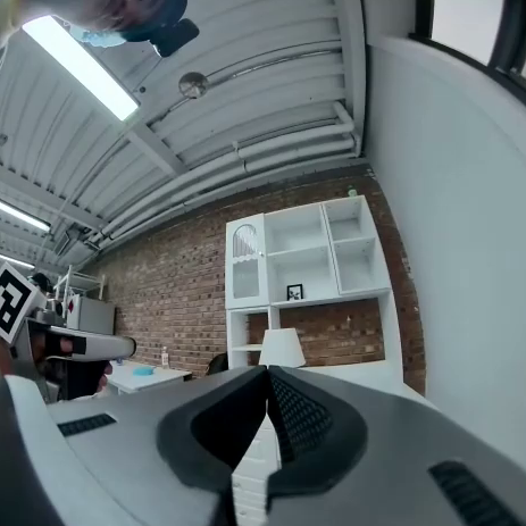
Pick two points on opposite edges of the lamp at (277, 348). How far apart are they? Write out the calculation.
Real size ~ 18.5 cm
Endpoints: (260, 348), (301, 348)
Size in pixels = 301 - 260 = 41 px
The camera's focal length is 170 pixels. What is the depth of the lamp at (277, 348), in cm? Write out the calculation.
Depth = focal length * real size / size in pixels = 170 * 18.5 / 41 = 76.7 cm
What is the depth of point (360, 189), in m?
1.32
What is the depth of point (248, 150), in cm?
121.0
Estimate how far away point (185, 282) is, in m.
1.65
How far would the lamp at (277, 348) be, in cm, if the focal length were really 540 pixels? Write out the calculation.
Depth = focal length * real size / size in pixels = 540 * 18.5 / 41 = 243.7 cm
